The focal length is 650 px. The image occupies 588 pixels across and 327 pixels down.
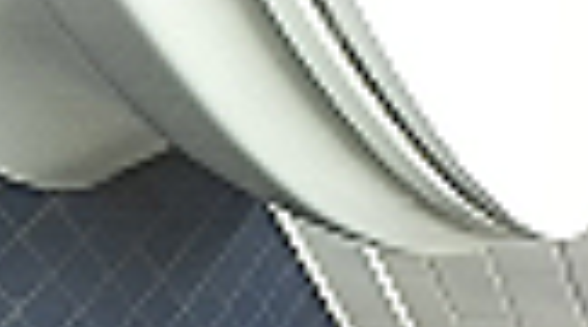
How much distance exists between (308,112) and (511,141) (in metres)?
0.102

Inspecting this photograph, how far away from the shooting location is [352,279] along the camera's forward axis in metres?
0.939

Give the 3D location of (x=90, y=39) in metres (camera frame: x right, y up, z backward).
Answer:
(-0.096, 0.058, -0.302)

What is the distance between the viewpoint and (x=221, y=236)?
0.823 metres

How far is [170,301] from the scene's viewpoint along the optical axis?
74.0 centimetres

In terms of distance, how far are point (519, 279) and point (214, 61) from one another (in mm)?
625

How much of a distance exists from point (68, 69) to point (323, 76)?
26.0cm

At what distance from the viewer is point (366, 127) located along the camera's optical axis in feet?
0.897

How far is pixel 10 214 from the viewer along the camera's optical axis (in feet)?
1.979

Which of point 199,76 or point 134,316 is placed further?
point 134,316

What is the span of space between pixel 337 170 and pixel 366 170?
0.52 inches

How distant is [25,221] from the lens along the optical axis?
2.016 feet

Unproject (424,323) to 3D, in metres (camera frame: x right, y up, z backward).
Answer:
(0.177, -0.221, -0.913)

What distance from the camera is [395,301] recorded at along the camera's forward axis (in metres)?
0.921

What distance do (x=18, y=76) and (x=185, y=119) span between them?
0.237 meters

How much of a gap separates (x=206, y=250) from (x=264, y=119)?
53.6cm

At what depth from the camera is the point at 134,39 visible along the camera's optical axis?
0.274 metres

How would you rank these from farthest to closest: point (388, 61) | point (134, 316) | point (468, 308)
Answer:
point (468, 308) → point (134, 316) → point (388, 61)

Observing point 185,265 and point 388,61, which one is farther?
point 185,265

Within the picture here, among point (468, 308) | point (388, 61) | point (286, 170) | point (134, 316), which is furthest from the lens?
point (468, 308)

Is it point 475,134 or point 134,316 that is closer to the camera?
point 475,134

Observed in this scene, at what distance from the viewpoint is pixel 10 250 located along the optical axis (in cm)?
59.6

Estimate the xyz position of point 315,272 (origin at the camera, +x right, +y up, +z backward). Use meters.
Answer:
(0.030, -0.160, -0.958)
